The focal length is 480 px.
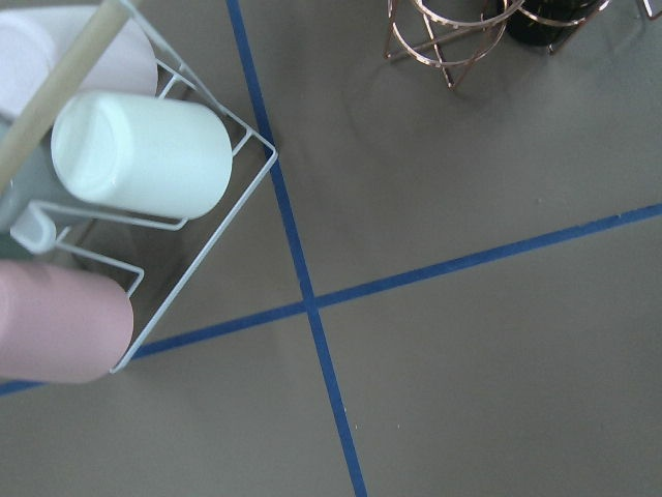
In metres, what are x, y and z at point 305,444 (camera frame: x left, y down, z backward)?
(0.022, 0.162, -0.403)

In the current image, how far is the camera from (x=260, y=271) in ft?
1.37

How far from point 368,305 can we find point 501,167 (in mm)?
163

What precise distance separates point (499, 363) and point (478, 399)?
0.03 metres

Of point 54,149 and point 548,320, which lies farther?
point 548,320

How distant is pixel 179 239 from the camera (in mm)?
422

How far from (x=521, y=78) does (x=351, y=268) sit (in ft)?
0.72

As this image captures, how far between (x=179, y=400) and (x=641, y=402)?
0.38 metres

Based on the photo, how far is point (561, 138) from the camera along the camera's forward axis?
0.41 m

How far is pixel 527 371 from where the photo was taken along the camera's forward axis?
1.301 feet

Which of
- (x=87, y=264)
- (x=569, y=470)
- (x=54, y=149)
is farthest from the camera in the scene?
(x=87, y=264)

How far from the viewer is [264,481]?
403 mm

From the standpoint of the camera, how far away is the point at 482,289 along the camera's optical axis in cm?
40.4

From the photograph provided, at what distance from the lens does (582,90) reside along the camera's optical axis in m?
0.41

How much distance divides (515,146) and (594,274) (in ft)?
0.41

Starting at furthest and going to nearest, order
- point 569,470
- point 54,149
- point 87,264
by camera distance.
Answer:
point 87,264
point 569,470
point 54,149

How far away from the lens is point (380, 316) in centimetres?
40.7

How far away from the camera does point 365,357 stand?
405mm

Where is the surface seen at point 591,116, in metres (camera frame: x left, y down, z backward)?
(-0.221, -0.115, -0.408)

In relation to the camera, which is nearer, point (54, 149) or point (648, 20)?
point (54, 149)

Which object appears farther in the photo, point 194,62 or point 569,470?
point 194,62

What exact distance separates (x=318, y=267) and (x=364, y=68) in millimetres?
179

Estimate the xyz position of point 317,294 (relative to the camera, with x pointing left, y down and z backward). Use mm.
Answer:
(12, 37, -412)
